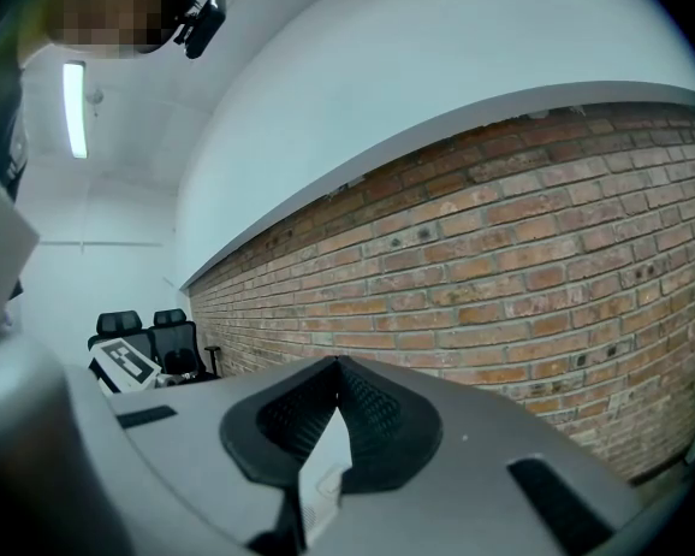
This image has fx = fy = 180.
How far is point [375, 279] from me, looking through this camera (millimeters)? 563 mm.
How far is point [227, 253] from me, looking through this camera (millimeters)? 1019 mm.
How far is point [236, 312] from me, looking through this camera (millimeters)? 1140 mm.
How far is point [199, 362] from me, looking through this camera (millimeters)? 1506 mm.
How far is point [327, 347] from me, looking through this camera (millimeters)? 688 mm.
